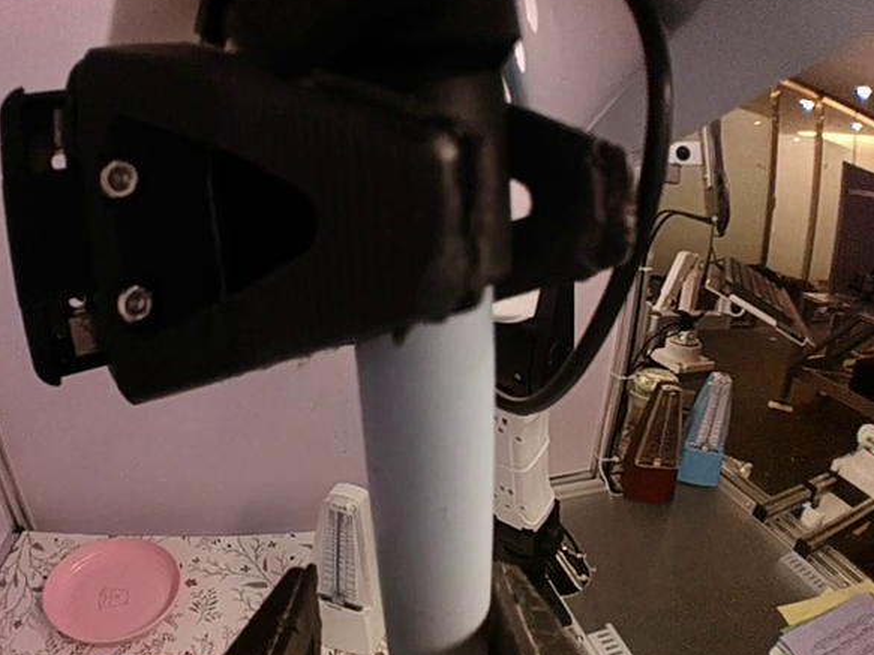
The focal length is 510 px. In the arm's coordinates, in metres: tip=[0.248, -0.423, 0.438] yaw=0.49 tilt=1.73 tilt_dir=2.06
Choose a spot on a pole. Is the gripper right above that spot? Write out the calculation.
Pole: at (429, 474)
Spot straight below the gripper: below the picture
Offset right in the picture ~ 0.003 m
Offset up in the picture ~ -0.022 m (measured parallel to the ground, though from here the point appears above the landing spot)
Picture right, in the arm's axes = (cos(yaw), sin(yaw)) = (cos(0.49), sin(0.49)) = (0.882, 0.471)
Picture up, in the arm's axes = (-sin(yaw), cos(yaw)) = (-0.471, 0.882)
Move = offset right * picture right + offset up * picture up = 0.003 * (0.882, 0.471) + (-0.022) * (-0.471, 0.882) = (0.013, -0.018) m
New position = tip + move = (0.248, -0.423) + (0.013, -0.018) = (0.261, -0.441) m
Length of the move = sqrt(0.013**2 + (-0.018)**2) = 0.022 m
Lined up (within 0.02 m)? 0.022 >= 0.02, so no
